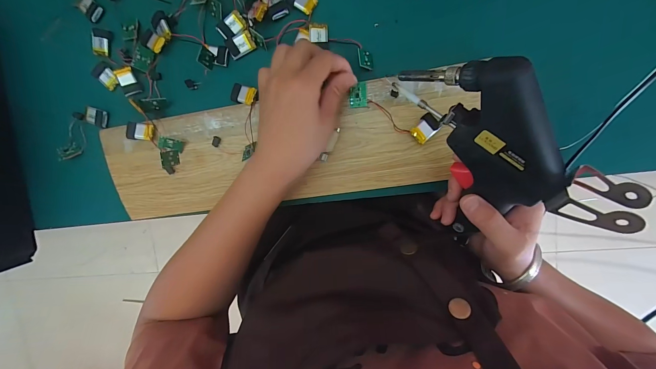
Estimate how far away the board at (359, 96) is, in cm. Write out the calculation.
Edge pixels: (358, 82), (358, 107)
Actual span: about 2.8 cm
Apparent span = 107 - 82 = 25 px
Focal length: about 280 px
Depth = focal length * actual span / apparent span = 280 * 2.8 / 25 = 31.4 cm
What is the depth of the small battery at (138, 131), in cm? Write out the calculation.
Edge pixels: (126, 130), (155, 132)
Actual span: about 3.6 cm
Apparent span = sqrt((155 - 126)^2 + (132 - 130)^2) = 29 px
Depth = focal length * actual span / apparent span = 280 * 3.6 / 29 = 34.8 cm
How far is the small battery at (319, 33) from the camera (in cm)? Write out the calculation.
Edge pixels: (318, 23), (318, 43)
Actual span: about 2.1 cm
Apparent span = 43 - 23 = 20 px
Depth = focal length * actual span / apparent span = 280 * 2.1 / 20 = 29.4 cm
